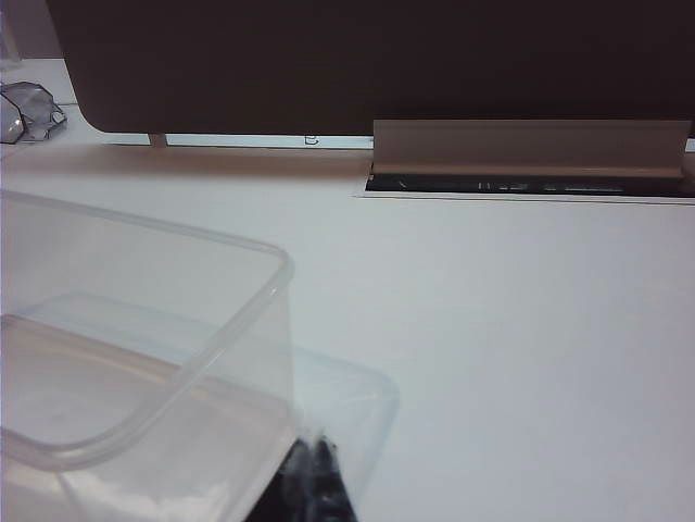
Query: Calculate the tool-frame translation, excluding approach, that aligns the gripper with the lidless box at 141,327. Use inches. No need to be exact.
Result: 6 inches left, then 4 inches down
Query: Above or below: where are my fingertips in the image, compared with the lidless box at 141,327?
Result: below
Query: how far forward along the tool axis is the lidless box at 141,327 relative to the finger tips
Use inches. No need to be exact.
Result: 9 inches
